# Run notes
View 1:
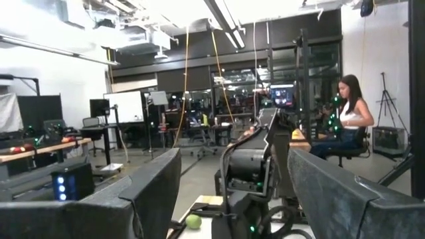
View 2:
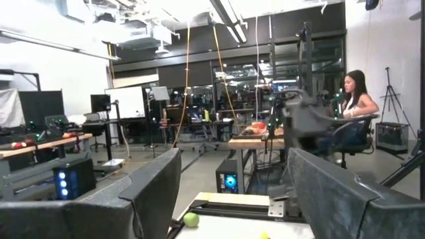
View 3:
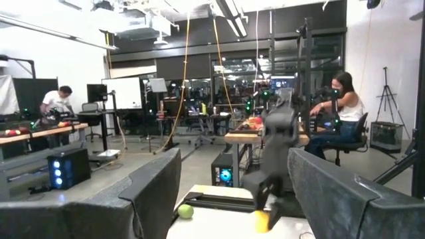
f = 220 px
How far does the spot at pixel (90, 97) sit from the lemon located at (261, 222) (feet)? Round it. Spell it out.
twelve feet
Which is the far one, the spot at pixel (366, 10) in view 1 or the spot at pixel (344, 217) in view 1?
the spot at pixel (366, 10) in view 1
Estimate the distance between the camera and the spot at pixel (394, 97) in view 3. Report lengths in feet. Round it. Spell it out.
fourteen feet
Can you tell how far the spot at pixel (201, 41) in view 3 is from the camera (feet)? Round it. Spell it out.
sixteen feet
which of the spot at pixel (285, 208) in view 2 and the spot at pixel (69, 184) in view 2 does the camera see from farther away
the spot at pixel (69, 184) in view 2
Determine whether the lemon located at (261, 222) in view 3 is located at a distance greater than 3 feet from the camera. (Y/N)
N
